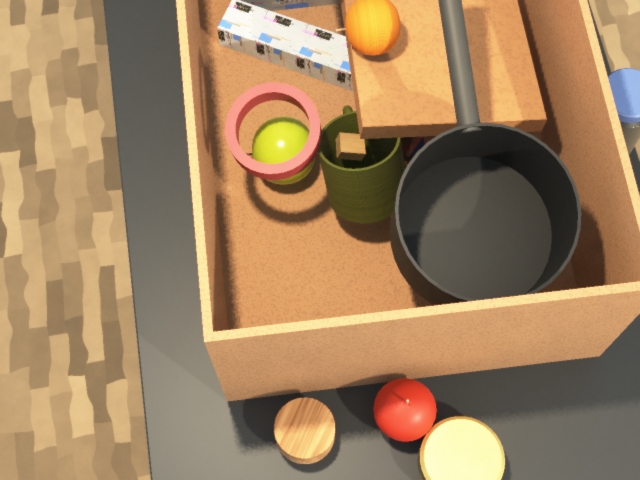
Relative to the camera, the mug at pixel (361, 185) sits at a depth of 1025 millimeters.
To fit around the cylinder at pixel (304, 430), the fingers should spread 60 millimeters.
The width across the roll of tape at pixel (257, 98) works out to 97 millimeters.
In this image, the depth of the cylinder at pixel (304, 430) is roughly 1014 millimeters.
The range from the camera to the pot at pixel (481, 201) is 1013 millimeters.
